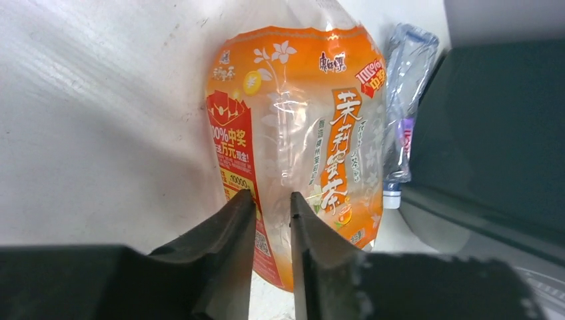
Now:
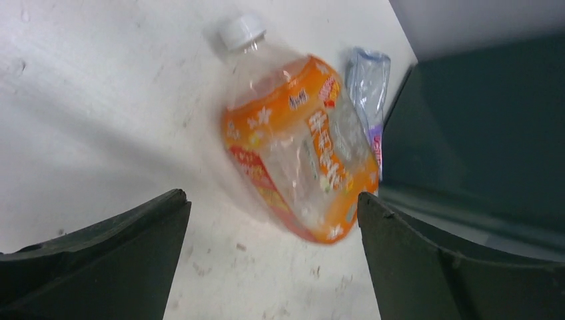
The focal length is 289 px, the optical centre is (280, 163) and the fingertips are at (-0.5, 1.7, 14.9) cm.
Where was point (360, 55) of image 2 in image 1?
[407, 34]
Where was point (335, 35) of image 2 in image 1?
[380, 6]
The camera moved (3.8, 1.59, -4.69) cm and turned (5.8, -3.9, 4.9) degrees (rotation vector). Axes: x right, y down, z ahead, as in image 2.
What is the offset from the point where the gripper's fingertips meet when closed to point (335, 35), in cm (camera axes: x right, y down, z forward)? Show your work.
Same point in image 1: (380, 6)
Lens distortion: small
With the camera's turn undone = (380, 6) rotated by (-5.8, 3.9, -4.9) degrees = (385, 30)
Parallax in x = 385 − 335 = 50 px
Pixels from centre = 385 − 280 = 105 px
Depth = (focal length × move right − pixels from centre × move ahead) / parallax = (289 × 3.8 − 105 × (-4.69)) / 50 = (1098.2 − (-492.45)) / 50 = 1590.65 / 50 = 31.8 cm
Right of the camera = (x − centre x) × depth / focal length = (335 − 280) × 31.8 / 289 = 6.1 cm
Down from the camera = (y − centre y) × depth / focal length = (35 − 163) × 31.8 / 289 = -14.1 cm
Offset = (right, down, depth) − fingertips = (6.1, -14.1, 31.8) − (-0.5, 1.7, 14.9) = (6.6, -15.8, 16.9) cm
Is that point where the fingertips would close? no
